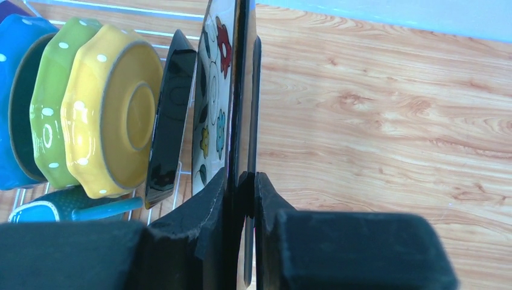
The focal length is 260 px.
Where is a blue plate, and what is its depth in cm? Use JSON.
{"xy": [27, 32], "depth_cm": 24.6}
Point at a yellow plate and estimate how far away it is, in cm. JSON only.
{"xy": [112, 90], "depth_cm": 23.5}
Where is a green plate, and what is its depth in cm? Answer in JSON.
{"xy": [79, 29], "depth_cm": 23.9}
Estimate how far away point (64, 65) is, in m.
0.22
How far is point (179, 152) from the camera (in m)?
0.23
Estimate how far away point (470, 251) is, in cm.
39.3
